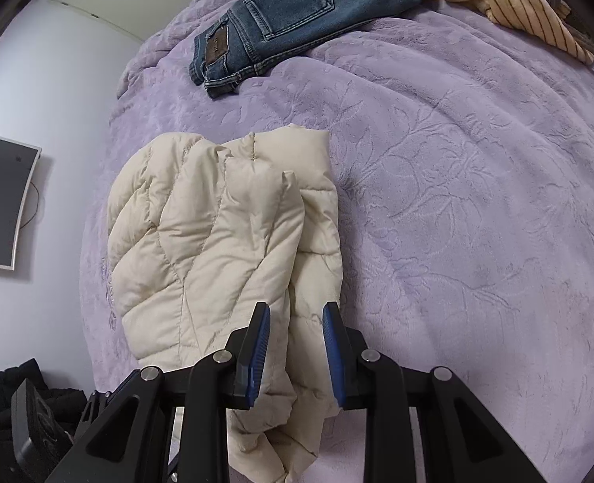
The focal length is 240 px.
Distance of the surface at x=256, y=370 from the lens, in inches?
3 inches
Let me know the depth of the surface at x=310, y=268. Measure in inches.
6 inches
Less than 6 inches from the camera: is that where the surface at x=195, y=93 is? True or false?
False
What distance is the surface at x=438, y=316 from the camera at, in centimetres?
15 centimetres
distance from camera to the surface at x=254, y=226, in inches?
5 inches
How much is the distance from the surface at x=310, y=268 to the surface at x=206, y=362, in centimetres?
9 centimetres
